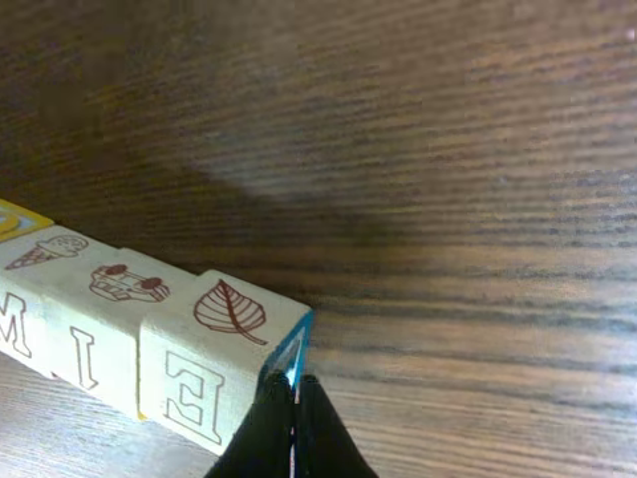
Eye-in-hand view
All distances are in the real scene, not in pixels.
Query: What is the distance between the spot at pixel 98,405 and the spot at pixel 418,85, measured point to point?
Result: 0.162 m
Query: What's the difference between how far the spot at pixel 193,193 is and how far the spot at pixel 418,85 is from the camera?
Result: 0.028 m
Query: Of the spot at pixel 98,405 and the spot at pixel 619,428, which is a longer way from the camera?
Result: The spot at pixel 98,405
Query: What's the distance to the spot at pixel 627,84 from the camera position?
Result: 0.075 m
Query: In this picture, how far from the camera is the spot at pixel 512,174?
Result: 0.086 m
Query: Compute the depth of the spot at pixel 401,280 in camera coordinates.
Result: 0.101 m
